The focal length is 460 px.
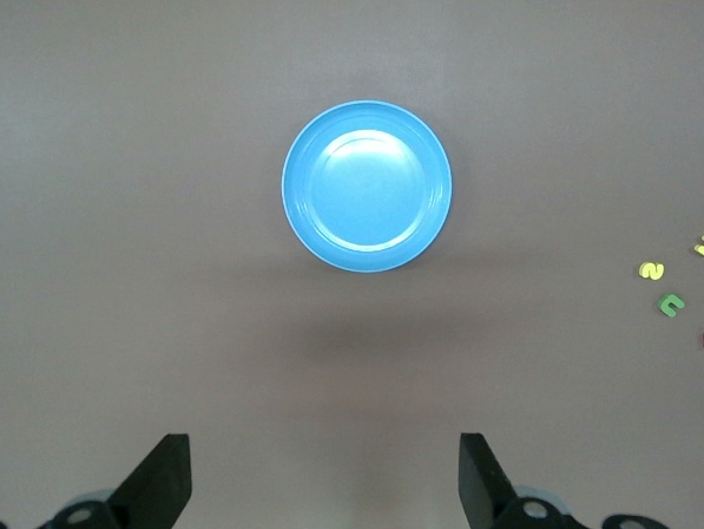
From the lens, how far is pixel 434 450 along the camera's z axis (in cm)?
62.2

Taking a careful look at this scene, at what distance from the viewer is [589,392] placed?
589mm

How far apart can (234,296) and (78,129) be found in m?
0.28

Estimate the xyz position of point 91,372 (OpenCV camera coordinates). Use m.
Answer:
(-0.363, 0.150, 0.631)

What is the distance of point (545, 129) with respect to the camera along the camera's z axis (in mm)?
526

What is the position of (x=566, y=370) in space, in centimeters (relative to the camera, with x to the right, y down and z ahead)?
(27.8, 13.7, 58.5)

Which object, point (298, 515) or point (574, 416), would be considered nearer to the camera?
point (574, 416)

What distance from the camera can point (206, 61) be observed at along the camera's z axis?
0.54 metres

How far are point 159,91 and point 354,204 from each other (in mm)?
268

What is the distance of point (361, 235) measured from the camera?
21.96 inches

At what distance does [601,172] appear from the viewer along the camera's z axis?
53.2cm

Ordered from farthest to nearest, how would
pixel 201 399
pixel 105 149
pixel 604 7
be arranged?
1. pixel 201 399
2. pixel 105 149
3. pixel 604 7

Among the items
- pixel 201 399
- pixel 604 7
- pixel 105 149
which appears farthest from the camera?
pixel 201 399

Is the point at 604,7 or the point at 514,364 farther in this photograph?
the point at 514,364

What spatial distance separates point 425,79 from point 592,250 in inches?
11.31

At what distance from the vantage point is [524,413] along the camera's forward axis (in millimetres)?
601

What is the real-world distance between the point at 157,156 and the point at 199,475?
448 mm

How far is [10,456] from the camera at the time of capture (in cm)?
66.9

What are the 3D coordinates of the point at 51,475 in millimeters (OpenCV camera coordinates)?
(-446, 312, 671)

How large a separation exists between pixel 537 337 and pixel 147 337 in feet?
1.68

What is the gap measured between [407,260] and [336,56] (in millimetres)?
249

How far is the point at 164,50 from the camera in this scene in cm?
53.6
